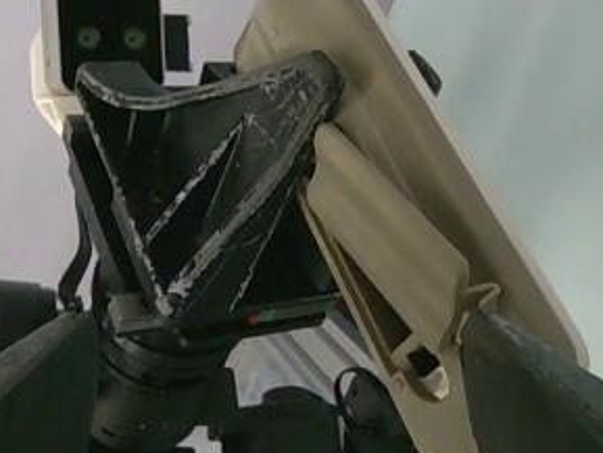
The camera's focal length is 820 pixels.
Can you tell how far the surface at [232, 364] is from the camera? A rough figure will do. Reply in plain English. Its depth is about 83 centimetres.
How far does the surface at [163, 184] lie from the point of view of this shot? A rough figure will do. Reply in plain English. About 24 centimetres.
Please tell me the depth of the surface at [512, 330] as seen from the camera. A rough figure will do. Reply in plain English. Depth: 13 centimetres.
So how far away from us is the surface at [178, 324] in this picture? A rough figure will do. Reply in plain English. Roughly 22 centimetres.
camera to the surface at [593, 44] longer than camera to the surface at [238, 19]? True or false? False
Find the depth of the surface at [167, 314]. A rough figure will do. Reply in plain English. 22 centimetres or so.
